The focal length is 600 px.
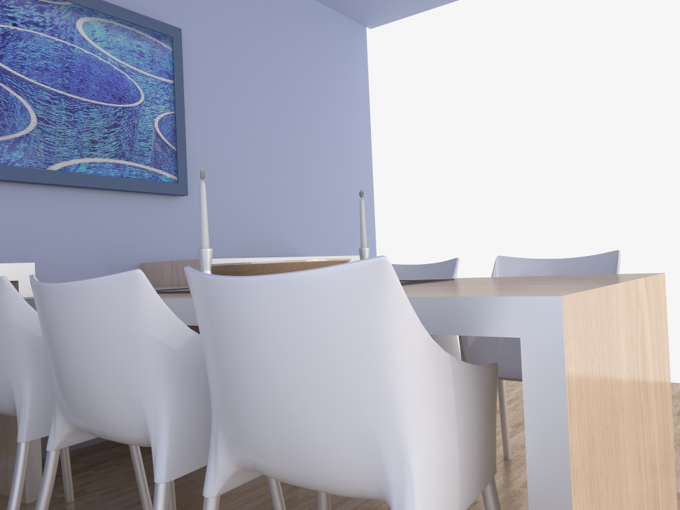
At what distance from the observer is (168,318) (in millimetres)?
1218

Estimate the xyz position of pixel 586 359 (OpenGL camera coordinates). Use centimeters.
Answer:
(42, -18, -102)

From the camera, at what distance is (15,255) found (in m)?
2.53

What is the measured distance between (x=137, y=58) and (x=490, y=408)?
2622 mm

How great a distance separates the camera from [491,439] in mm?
1083

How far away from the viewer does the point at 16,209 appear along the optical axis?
255 cm

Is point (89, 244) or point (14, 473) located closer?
point (14, 473)

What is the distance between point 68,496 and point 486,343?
5.14ft

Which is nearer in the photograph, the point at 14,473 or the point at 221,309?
the point at 221,309

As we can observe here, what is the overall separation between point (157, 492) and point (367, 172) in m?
3.76

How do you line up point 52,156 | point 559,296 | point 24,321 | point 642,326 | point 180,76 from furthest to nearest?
point 180,76
point 52,156
point 24,321
point 642,326
point 559,296

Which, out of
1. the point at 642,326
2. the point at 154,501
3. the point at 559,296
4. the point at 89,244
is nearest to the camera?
the point at 559,296

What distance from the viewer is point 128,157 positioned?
2919mm

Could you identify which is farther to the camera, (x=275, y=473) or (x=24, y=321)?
(x=24, y=321)

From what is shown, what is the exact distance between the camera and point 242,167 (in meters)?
3.63

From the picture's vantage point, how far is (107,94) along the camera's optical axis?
2.84 m

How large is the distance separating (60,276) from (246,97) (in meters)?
1.61

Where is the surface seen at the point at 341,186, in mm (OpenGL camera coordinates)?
(8, 510, -4436)

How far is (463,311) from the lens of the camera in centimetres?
102

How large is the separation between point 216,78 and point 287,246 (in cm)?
114

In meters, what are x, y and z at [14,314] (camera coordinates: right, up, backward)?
(-0.84, -0.15, -1.54)

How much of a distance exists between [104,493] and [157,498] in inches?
45.0

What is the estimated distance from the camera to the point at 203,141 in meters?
3.40
